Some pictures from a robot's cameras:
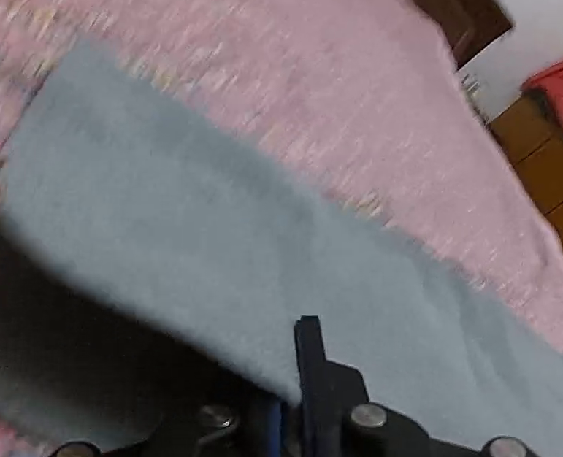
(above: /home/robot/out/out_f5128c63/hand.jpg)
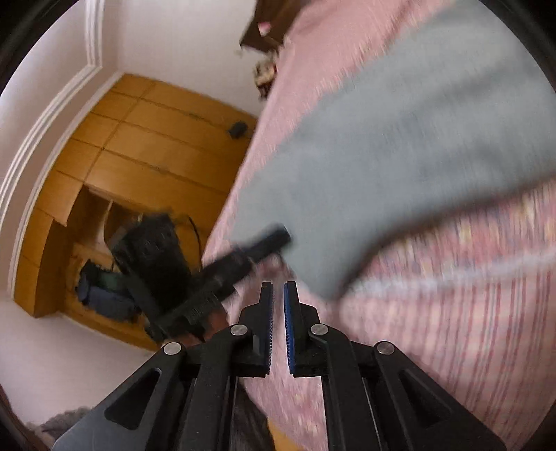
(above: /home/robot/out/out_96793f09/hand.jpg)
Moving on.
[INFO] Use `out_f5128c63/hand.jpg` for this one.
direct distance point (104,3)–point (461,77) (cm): 264
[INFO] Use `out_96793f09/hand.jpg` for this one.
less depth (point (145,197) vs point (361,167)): point (361,167)
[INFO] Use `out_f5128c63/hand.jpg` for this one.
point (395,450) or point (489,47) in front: point (395,450)
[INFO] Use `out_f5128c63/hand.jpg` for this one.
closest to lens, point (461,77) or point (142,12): point (142,12)
